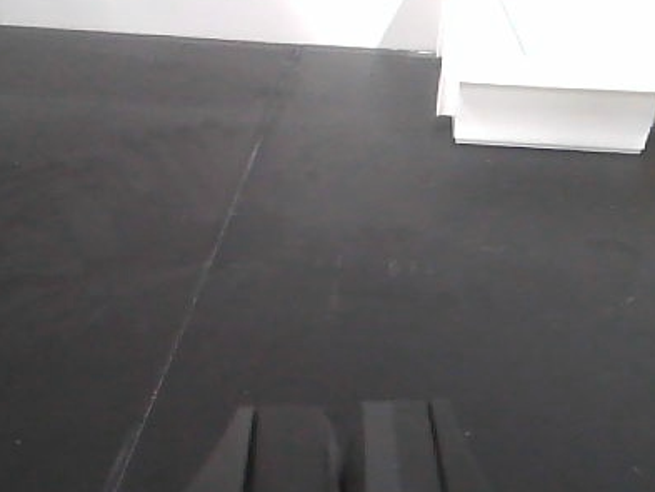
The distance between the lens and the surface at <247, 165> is 53.9 cm.
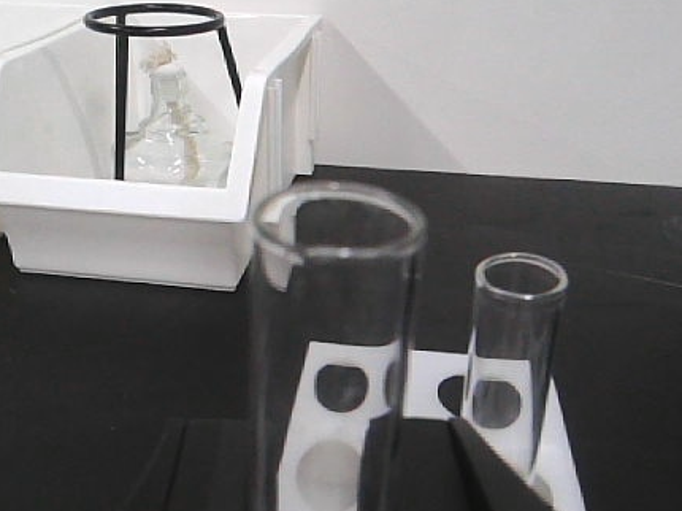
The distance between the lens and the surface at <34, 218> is 41.8 cm.
